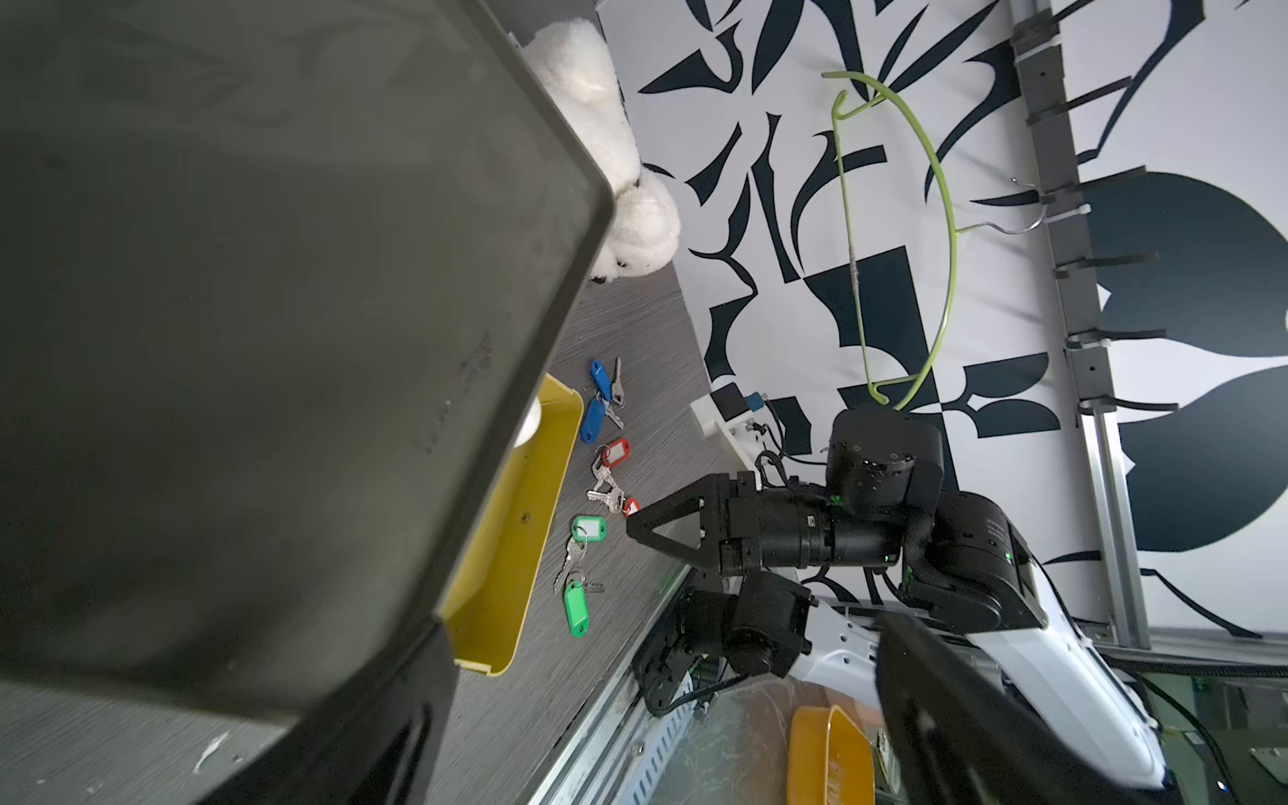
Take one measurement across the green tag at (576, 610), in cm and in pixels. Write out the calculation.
Real size ≈ 5.1 cm
Edges: (572, 581), (581, 637)
Size in pixels = √((581 - 572)² + (637 - 581)²) = 57 px
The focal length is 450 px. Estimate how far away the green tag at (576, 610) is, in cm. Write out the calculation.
Depth = focal length × real size / size in pixels = 450 × 5.1 / 57 = 40.3 cm
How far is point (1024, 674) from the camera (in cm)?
32.4
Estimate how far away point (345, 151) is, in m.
0.12
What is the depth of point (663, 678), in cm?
48.4
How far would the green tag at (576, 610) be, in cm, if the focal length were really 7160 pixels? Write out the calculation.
Depth = focal length × real size / size in pixels = 7160 × 5.1 / 57 = 640.6 cm
